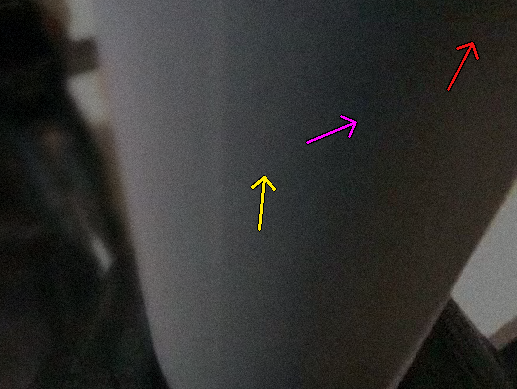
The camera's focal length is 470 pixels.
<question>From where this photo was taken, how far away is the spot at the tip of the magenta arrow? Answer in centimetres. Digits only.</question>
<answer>4.3</answer>
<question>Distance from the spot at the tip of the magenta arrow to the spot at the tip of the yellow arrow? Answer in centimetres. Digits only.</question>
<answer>1.0</answer>
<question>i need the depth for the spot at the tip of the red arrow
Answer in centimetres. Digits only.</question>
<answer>4.0</answer>
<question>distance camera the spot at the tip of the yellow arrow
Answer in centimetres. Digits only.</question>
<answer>4.6</answer>
